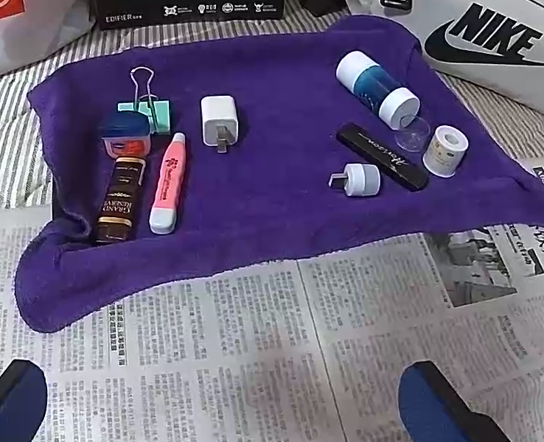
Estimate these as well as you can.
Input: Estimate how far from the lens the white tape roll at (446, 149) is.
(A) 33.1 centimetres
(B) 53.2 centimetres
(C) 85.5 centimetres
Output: A
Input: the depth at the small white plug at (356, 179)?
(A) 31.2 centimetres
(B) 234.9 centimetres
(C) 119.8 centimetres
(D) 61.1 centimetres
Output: A
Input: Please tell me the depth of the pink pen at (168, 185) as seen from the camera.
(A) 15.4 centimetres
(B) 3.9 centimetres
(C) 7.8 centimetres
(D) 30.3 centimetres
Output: D
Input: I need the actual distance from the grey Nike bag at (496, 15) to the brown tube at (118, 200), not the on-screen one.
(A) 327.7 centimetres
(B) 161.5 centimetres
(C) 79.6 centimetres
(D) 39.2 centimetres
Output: D
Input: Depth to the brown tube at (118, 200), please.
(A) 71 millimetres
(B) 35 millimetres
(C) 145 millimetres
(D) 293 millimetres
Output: D
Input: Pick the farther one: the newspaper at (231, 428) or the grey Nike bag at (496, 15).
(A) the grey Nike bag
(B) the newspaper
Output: A
